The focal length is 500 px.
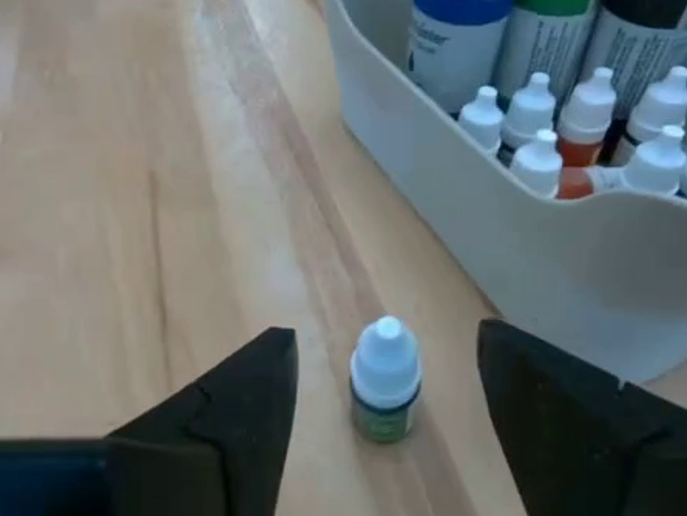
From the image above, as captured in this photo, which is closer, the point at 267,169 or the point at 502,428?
the point at 502,428

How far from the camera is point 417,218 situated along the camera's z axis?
20.4cm

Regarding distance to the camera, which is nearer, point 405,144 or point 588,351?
point 588,351

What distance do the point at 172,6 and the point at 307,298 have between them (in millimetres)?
267

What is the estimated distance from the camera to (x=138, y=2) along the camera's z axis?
346mm

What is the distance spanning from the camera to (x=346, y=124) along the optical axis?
0.244 metres

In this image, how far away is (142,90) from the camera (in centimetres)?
27.3

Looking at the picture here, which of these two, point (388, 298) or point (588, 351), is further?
point (388, 298)

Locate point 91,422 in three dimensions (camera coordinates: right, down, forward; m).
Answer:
(-0.077, 0.050, 0.152)

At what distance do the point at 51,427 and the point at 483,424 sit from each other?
131mm

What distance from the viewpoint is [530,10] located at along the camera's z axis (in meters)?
0.185

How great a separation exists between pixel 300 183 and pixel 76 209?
0.097 meters

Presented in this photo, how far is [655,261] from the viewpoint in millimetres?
109

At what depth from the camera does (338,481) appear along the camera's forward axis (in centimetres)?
14.0

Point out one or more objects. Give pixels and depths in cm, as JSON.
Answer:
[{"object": "white tray", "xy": [587, 266], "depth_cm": 12.2}, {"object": "desk", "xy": [77, 218], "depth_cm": 21.0}, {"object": "small green food coloring bottle", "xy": [385, 380], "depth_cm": 12.2}]

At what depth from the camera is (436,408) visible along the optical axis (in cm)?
15.2

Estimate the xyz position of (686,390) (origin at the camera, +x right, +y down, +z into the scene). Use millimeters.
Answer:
(106, 41, 154)

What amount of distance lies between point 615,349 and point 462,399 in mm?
46
